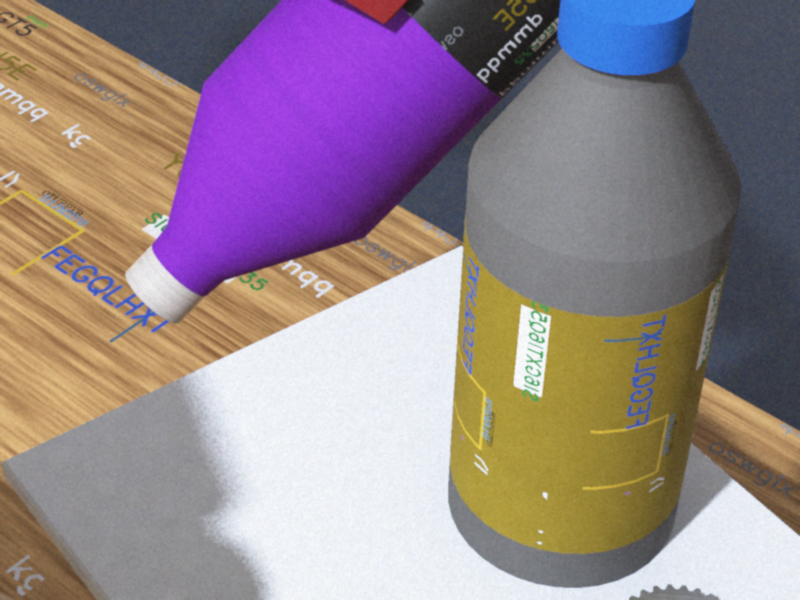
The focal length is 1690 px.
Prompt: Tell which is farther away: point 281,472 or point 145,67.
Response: point 145,67

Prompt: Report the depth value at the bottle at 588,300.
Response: around 15.7in

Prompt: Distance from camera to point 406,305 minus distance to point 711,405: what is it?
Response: around -14.2in

